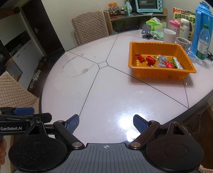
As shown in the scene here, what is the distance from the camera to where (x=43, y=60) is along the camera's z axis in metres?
2.435

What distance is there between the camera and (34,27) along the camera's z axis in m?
1.939

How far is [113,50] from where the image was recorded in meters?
0.547

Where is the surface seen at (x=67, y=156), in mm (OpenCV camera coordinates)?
(-22, 37, 45)

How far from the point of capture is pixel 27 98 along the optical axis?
82.4cm

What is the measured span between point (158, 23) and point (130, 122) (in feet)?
2.437

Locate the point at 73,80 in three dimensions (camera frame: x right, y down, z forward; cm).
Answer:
(-16.2, -5.2, 46.1)

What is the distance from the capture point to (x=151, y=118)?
0.906 feet

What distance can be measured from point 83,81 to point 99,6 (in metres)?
1.302

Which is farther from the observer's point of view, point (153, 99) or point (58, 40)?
point (58, 40)

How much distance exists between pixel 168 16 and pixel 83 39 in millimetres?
1294

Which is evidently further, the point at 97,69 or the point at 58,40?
the point at 58,40

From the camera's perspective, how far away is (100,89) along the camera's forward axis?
1.274 feet

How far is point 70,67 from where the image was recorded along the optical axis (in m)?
0.550

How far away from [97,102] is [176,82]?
32.0 cm

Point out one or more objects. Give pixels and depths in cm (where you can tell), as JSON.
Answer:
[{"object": "water bottle", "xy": [203, 42]}, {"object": "blue thermos", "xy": [201, 26]}, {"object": "wrapped snacks", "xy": [163, 59], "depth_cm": 37.7}, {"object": "bare white table", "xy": [74, 85], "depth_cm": 44.0}, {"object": "orange tray", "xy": [161, 74], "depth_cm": 33.7}]

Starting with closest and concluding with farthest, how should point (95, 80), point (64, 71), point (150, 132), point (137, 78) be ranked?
1. point (150, 132)
2. point (137, 78)
3. point (95, 80)
4. point (64, 71)

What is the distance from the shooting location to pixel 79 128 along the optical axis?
0.310 meters
